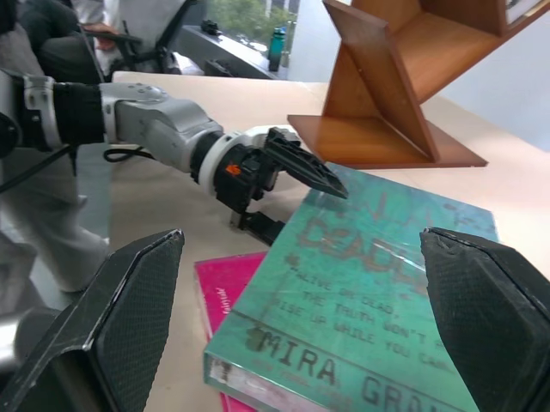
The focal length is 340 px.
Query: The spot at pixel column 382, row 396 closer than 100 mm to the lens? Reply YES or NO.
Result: NO.
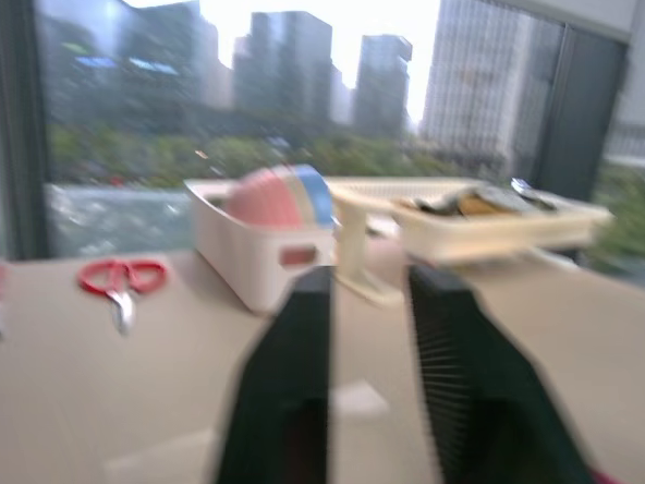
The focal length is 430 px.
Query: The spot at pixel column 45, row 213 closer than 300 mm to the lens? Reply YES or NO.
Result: NO.
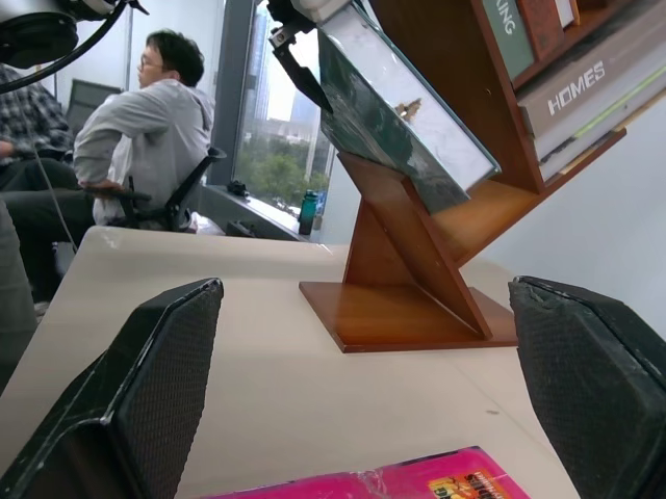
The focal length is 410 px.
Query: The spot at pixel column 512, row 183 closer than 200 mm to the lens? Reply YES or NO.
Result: NO.
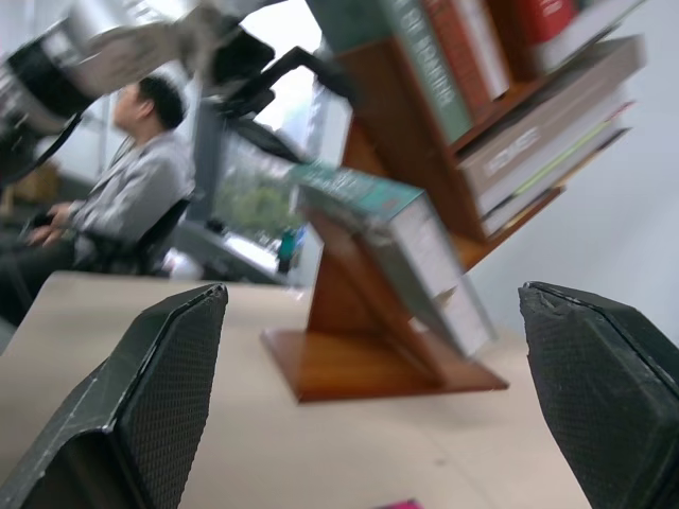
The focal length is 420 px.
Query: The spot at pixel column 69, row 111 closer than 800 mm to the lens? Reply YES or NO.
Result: YES.
